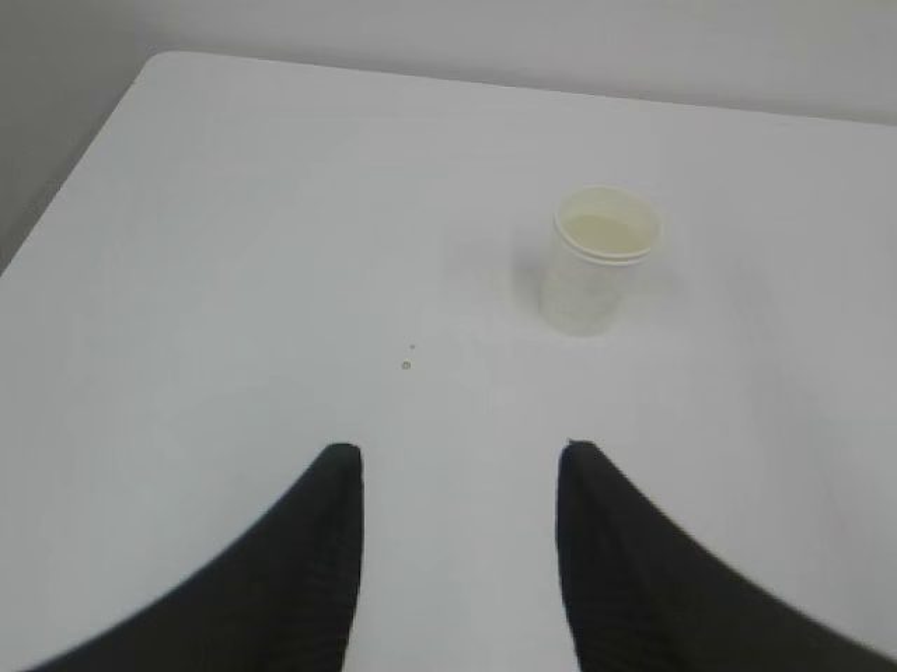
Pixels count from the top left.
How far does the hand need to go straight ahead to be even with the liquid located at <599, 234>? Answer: about 367 millimetres
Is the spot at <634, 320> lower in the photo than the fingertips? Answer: no
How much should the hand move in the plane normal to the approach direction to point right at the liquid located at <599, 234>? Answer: right by 100 millimetres, down by 48 millimetres
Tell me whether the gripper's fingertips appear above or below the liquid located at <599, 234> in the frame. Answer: below
